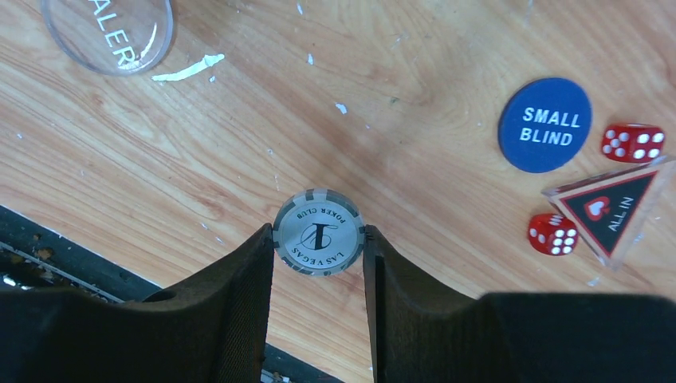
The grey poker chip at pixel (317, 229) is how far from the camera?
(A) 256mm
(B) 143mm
(B)
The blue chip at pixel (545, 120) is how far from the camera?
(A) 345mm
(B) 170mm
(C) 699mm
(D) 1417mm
(B)
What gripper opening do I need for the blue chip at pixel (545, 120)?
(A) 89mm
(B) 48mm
(B)
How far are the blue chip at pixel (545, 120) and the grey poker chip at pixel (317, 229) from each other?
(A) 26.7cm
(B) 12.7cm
(B)
